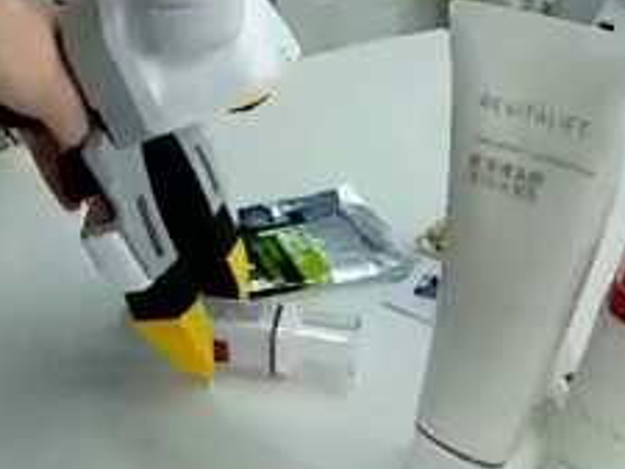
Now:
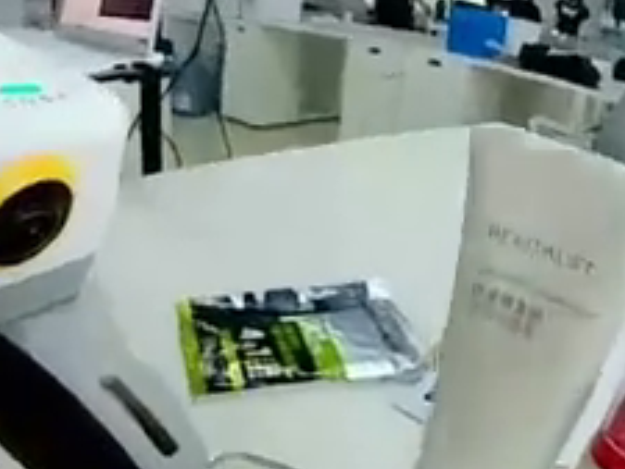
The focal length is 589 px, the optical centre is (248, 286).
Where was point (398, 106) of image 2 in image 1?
[333, 24]
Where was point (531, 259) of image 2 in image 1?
[525, 125]
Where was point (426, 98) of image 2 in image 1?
[360, 13]
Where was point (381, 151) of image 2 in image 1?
[334, 62]
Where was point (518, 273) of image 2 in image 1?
[514, 140]
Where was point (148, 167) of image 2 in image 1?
hidden
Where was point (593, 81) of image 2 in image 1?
out of view
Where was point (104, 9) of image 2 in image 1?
out of view
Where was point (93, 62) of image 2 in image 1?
hidden
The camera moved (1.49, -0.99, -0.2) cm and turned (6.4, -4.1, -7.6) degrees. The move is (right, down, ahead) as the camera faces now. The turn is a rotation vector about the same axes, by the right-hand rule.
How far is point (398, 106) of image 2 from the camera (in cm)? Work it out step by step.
Same point in image 1: (333, 24)
Lens distortion: too large to triangulate
Estimated depth ≈ 279.2 cm
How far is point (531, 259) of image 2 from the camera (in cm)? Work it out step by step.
Same point in image 1: (525, 125)
Lens distortion: too large to triangulate
Estimated depth ≈ 14.4 cm
